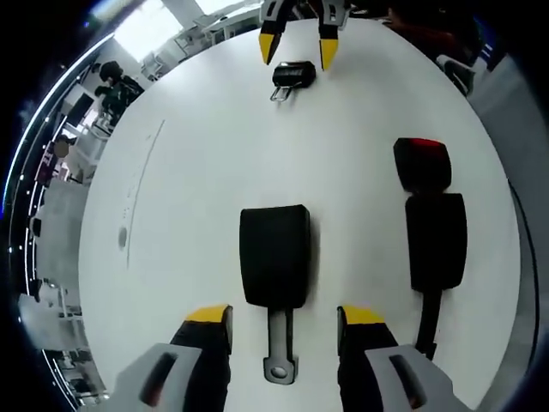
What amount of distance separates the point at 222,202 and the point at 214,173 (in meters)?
0.041

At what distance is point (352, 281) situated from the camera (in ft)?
0.440

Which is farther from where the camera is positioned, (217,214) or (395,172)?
(217,214)

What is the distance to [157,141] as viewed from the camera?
0.265m

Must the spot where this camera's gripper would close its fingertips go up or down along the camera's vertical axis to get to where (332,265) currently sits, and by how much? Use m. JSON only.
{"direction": "up", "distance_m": 0.021}

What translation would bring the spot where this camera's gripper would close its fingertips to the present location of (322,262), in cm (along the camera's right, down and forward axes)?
(2.8, -2.4, 2.9)

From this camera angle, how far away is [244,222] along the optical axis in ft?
0.443

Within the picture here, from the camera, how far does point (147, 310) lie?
0.184m

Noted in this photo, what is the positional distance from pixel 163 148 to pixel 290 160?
0.239 meters

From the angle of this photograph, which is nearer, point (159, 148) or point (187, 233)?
point (187, 233)

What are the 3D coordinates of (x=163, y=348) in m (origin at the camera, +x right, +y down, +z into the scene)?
(-0.049, 0.053, 0.048)

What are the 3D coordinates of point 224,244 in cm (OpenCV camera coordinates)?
(-5.8, 2.4, 17.2)

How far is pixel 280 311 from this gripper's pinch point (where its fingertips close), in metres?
0.027

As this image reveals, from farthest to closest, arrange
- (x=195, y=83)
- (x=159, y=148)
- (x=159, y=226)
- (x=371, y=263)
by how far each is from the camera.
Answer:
(x=195, y=83) > (x=159, y=148) > (x=159, y=226) > (x=371, y=263)

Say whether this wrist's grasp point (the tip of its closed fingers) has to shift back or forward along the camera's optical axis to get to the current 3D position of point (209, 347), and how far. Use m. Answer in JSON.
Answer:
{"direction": "back", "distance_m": 0.054}

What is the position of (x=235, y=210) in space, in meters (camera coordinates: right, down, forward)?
(-0.048, -0.009, 0.177)

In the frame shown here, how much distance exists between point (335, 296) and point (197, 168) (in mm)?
211

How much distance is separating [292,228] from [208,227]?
101 mm

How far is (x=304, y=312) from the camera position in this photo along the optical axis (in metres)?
0.138

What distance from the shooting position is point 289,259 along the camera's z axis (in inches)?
5.01

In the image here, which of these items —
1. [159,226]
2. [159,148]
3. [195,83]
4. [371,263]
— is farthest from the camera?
[195,83]

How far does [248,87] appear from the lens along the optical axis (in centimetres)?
22.7

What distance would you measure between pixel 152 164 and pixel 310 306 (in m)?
0.325

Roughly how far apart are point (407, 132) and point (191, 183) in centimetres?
26.0

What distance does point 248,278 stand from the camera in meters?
0.129

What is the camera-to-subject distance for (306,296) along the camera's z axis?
140mm

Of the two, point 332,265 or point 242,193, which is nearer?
point 332,265
